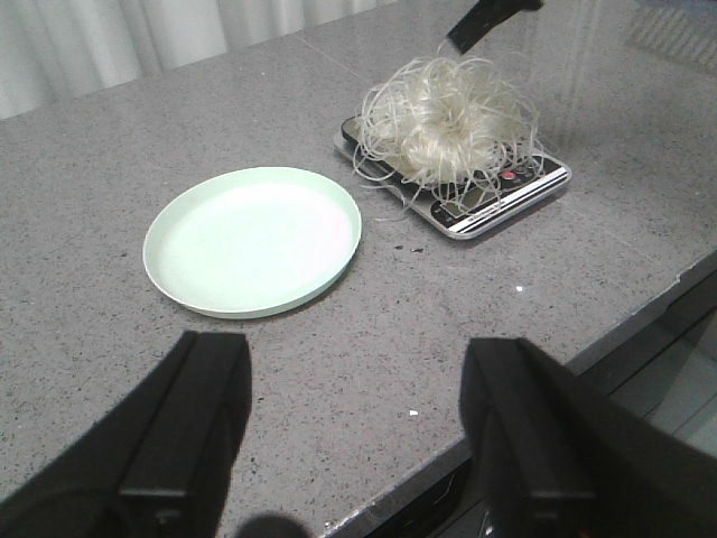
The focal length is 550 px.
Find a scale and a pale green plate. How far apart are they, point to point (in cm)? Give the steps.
Scale: pixel (531, 184), depth ≈ 49.4 cm
Pale green plate: pixel (248, 246), depth ≈ 47.6 cm
Gap in the image plane ≈ 25.7 cm
Depth gap = 49.4 - 47.6 = 1.8 cm
Distance = √(gap in the image plane² + depth gap²) = √(25.7² + 1.8²) = 25.8 cm
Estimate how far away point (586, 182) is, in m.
0.527
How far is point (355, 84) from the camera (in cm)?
70.2
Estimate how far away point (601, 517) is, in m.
0.076
